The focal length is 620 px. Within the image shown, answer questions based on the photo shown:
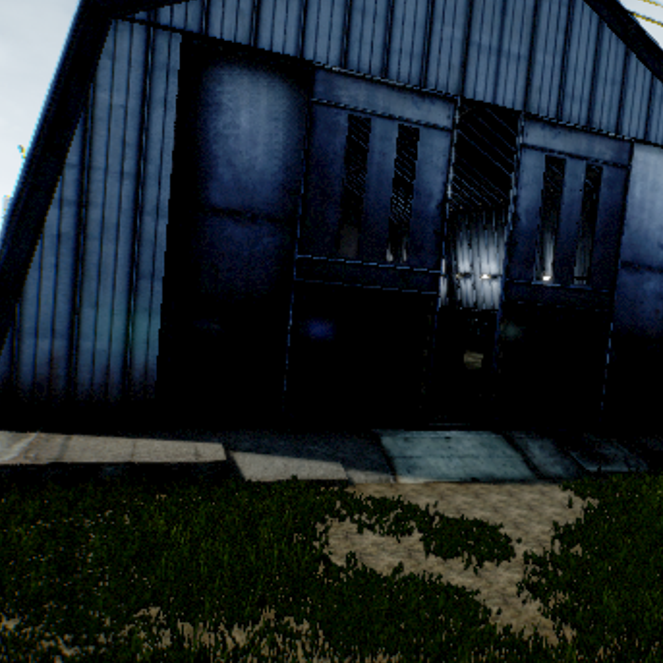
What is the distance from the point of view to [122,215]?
1735 cm

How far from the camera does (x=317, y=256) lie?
18455 mm

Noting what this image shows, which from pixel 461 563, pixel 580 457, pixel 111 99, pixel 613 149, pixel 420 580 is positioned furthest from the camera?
pixel 613 149

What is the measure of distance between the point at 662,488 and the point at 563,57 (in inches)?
558

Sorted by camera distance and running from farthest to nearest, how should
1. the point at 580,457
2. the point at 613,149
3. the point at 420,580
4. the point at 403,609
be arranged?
the point at 613,149
the point at 580,457
the point at 420,580
the point at 403,609

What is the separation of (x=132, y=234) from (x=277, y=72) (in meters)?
6.19

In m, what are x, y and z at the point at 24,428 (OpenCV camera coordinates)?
(-7.52, 2.41, 16.96)

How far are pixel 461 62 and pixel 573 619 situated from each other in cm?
1625

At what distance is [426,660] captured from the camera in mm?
8159

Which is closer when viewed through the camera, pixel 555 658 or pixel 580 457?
pixel 555 658

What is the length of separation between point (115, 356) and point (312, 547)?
349 inches

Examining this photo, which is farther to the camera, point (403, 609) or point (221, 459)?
point (221, 459)

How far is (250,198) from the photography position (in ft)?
60.7

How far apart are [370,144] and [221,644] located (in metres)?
14.0

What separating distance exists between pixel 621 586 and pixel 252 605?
643cm

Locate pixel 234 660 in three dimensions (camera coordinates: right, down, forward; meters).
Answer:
(-1.12, 4.01, 7.85)

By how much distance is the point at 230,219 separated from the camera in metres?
18.4

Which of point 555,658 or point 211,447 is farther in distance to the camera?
point 211,447

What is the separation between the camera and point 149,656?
26.4ft

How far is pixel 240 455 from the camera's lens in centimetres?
1646

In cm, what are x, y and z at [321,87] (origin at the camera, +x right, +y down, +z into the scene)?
(-17, -700, 1798)

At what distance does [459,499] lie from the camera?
1525 cm

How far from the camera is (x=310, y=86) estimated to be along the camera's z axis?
17828 millimetres
